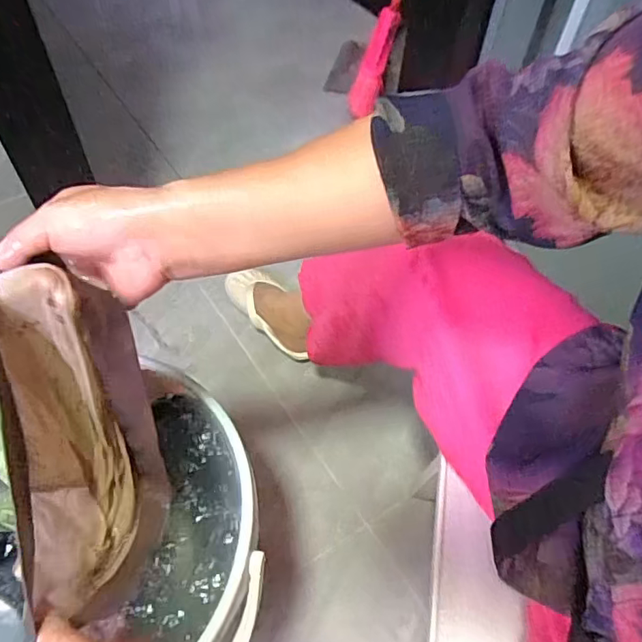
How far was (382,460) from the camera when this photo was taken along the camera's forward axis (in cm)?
84.2

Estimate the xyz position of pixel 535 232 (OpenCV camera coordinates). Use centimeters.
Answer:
(12.6, -5.1, 32.8)

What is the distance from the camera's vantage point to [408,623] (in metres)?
0.709

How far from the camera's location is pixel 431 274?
0.533m

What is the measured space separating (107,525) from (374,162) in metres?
0.367

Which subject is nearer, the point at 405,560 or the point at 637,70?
the point at 637,70

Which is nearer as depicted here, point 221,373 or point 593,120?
point 593,120

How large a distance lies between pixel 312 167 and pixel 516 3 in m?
0.869

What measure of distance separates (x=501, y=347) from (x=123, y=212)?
1.163 ft

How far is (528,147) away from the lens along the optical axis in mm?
286

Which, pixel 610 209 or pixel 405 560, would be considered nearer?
pixel 610 209

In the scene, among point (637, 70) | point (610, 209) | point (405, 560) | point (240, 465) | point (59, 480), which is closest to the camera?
point (637, 70)

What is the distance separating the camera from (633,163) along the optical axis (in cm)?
27.1

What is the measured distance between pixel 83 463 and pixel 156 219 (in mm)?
240

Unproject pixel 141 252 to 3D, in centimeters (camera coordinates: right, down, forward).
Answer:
(-10.3, -3.8, 30.7)

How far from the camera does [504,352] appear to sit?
1.654 feet

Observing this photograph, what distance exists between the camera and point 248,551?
17.46 inches

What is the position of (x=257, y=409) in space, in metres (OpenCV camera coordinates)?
(-0.106, 0.148, 0.883)

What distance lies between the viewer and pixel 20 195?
0.759 metres

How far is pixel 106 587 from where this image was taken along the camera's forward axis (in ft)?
1.399

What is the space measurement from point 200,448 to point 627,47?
0.428m

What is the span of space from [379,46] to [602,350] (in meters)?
1.092

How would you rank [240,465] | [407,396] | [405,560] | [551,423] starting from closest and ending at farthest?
[551,423] → [240,465] → [405,560] → [407,396]
